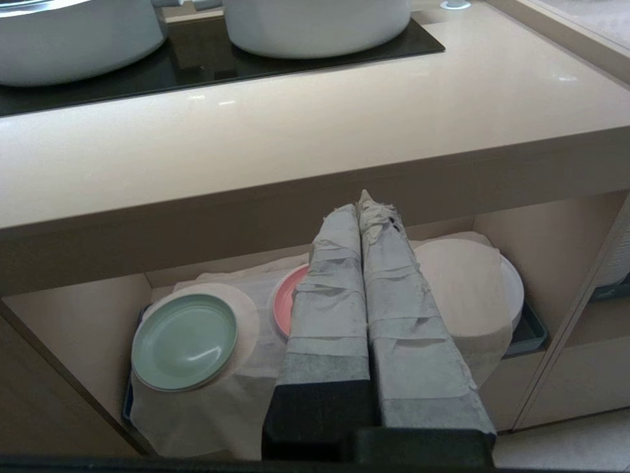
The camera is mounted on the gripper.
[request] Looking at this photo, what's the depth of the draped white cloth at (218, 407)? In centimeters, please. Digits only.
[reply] 71.7
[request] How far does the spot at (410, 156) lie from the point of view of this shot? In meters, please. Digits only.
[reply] 0.423
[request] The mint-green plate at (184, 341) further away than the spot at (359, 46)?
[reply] yes
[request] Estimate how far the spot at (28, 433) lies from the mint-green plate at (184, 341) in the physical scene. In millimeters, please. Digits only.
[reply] 261
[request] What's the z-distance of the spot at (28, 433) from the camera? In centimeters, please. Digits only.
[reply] 64.7
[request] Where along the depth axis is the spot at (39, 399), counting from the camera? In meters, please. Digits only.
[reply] 0.594
